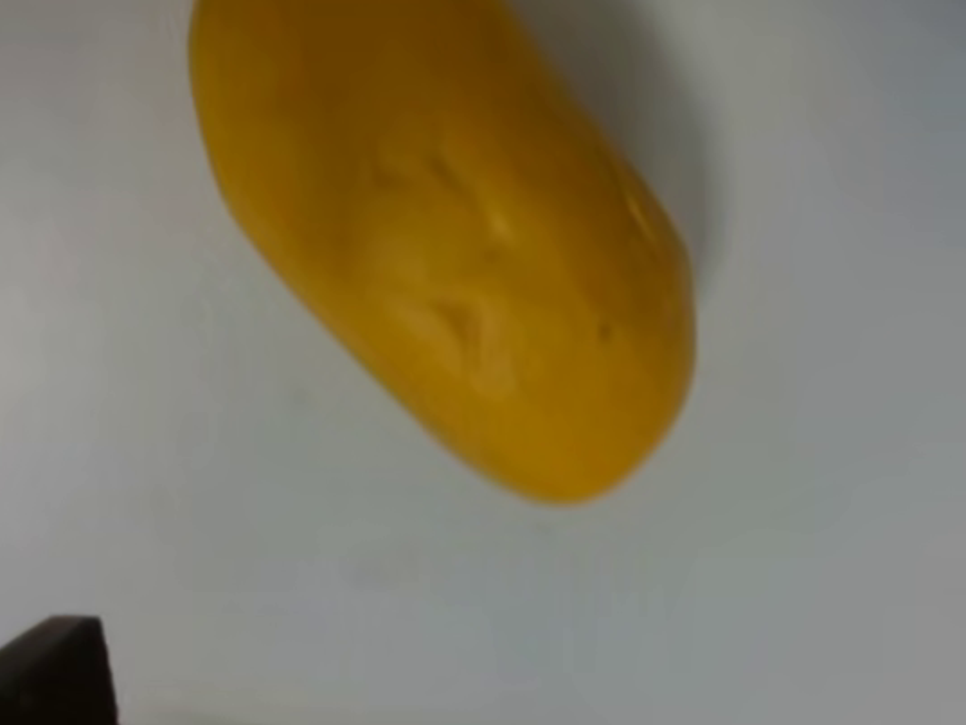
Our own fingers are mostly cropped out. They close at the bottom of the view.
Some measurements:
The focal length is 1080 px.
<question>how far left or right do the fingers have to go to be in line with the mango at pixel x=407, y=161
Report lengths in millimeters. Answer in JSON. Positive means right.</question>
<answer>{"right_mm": -22}</answer>
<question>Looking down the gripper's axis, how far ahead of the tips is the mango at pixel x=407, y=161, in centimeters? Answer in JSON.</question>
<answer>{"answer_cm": 5.7}</answer>
